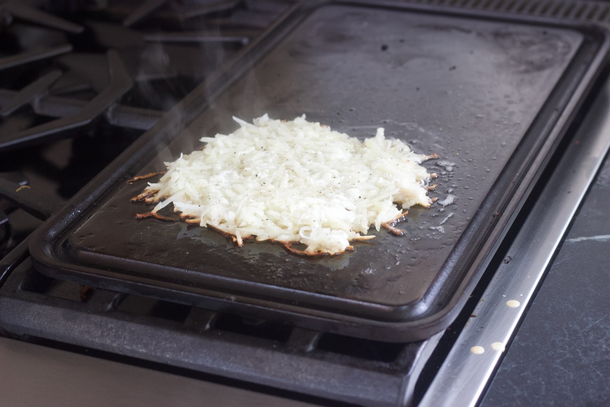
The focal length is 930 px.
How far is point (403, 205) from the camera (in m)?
0.56
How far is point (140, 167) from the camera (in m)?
0.61
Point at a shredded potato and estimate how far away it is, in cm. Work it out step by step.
Position in the image: (293, 185)
Endpoints: (144, 190), (427, 188)
Apparent span = √((427 − 144)² + (190 − 188)²) = 283 px
Actual span ≈ 17.5 cm
Depth = focal length × actual span / apparent span = 930 × 17.5 / 283 = 57.5 cm
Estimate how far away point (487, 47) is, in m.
0.73
